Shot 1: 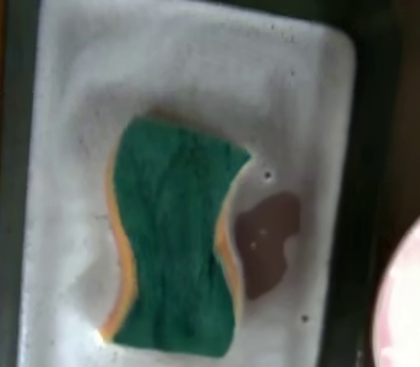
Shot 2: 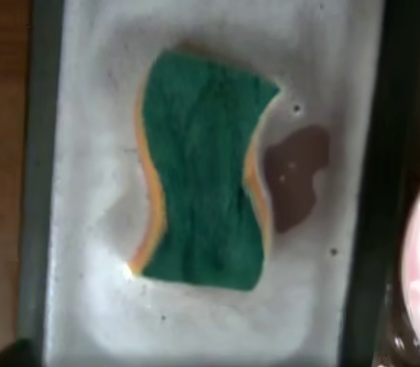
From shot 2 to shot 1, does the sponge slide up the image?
no
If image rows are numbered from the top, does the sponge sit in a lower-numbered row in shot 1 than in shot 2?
no
